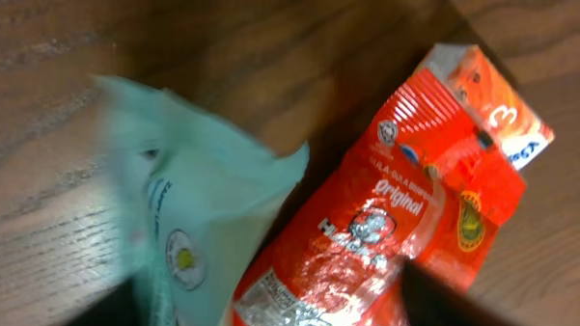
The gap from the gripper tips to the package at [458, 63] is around 11.5 cm.
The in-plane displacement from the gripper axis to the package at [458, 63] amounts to 7.7 cm right and 5.9 cm up.
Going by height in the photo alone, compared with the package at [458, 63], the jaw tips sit lower.
